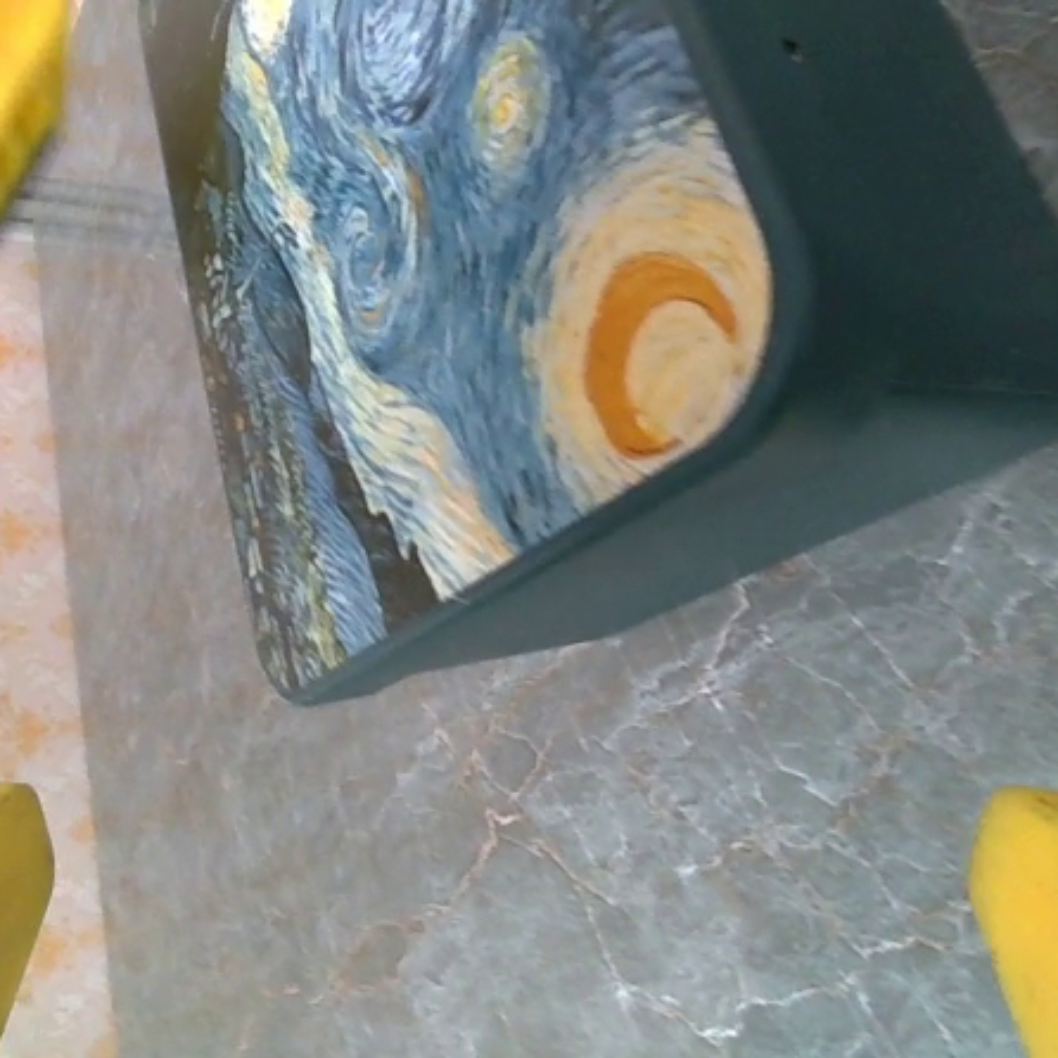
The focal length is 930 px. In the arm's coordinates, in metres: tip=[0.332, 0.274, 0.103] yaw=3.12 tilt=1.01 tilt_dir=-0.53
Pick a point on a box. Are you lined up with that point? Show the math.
Box: at (499, 276)
Spot straight below the gripper: (958, 697)
Error right in the picture ≈ -0.014 m
Error up in the picture ≈ 0.059 m
Picture right, in the arm's axes = (cos(yaw), sin(yaw)) = (cos(3.12), sin(3.12)) = (-1.000, 0.022)
Picture up, in the arm's axes = (-sin(yaw), cos(yaw)) = (-0.022, -1.000)
Move = error right × picture right + error up × picture up = -0.014 × (-1.000, 0.022) + 0.059 × (-0.022, -1.000) = (0.013, -0.059) m
Target = tip + move = (0.332, 0.274) + (0.013, -0.059) = (0.345, 0.215) m
Length of the move = √(0.013² + (-0.059)²) = 0.060 m
Lined up (within 0.02 m)? 0.060 ≥ 0.02, so no
